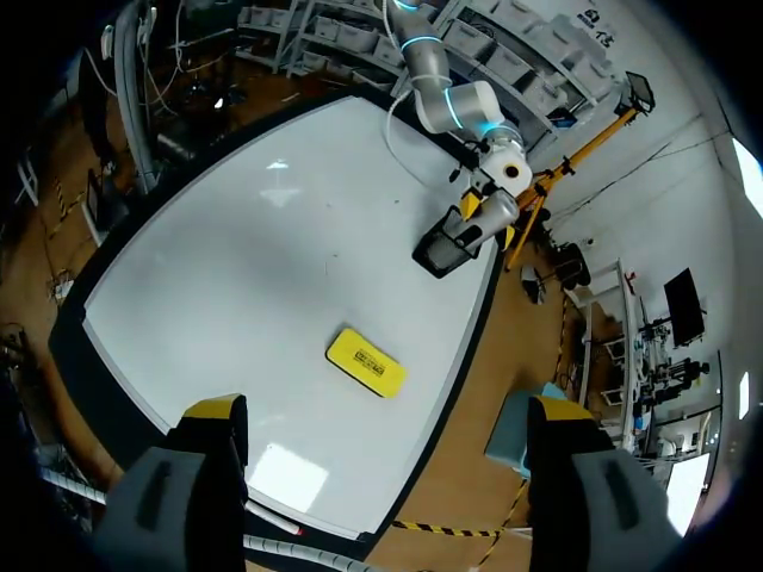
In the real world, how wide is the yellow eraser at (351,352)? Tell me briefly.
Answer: The breadth of the yellow eraser at (351,352) is about 5 centimetres.
